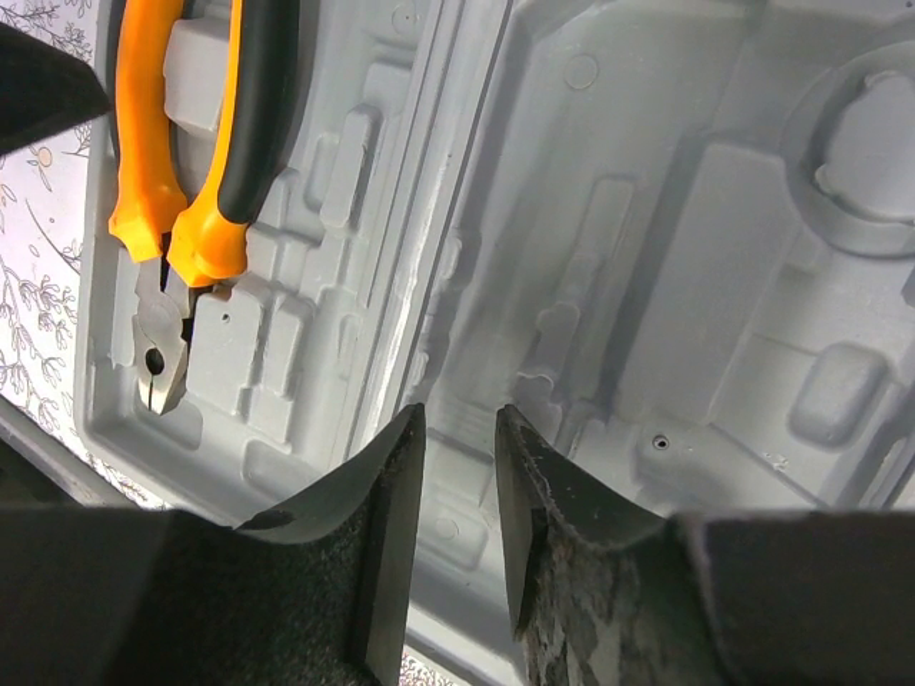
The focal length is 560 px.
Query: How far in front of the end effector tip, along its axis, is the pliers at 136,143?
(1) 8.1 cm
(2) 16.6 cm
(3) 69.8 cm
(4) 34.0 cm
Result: (1)
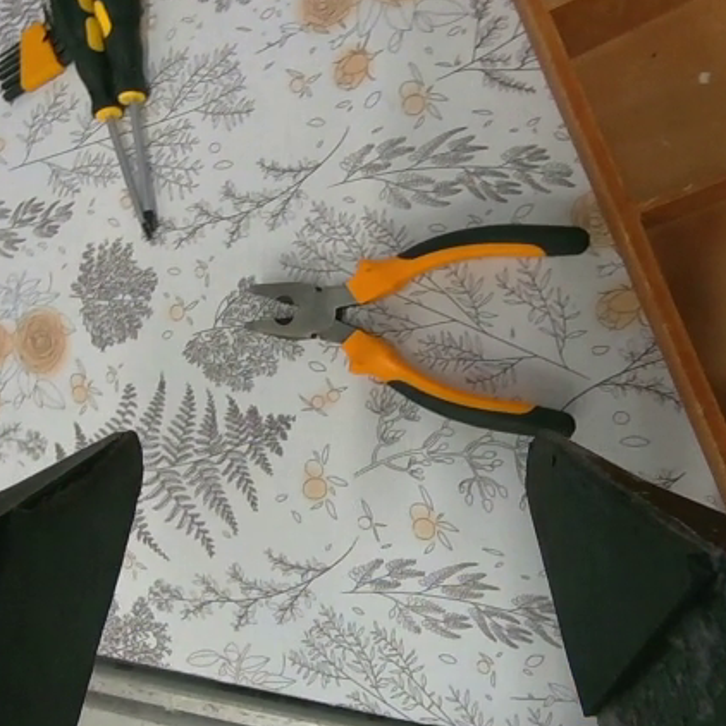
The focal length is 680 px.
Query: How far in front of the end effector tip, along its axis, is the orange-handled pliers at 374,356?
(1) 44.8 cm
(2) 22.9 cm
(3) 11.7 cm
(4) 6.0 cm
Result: (3)
